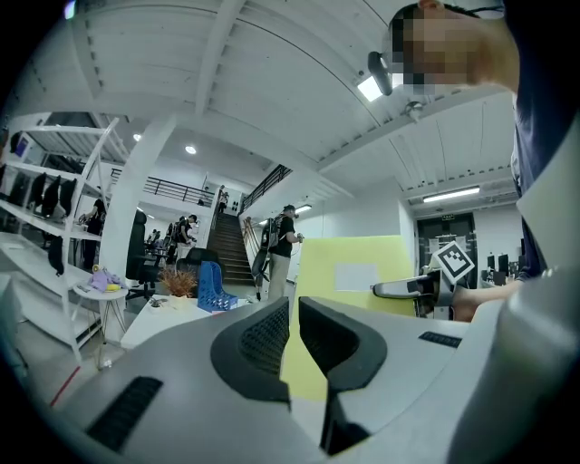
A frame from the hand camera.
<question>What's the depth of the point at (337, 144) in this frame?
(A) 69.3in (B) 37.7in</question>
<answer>A</answer>
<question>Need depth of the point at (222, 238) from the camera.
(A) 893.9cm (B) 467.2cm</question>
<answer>B</answer>
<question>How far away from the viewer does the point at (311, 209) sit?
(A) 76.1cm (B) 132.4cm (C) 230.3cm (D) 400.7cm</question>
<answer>D</answer>
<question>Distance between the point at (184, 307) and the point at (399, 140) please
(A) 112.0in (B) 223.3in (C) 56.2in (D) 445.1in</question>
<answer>A</answer>
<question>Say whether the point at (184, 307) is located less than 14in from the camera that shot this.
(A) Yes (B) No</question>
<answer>B</answer>
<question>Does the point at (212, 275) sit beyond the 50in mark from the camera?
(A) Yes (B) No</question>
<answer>B</answer>
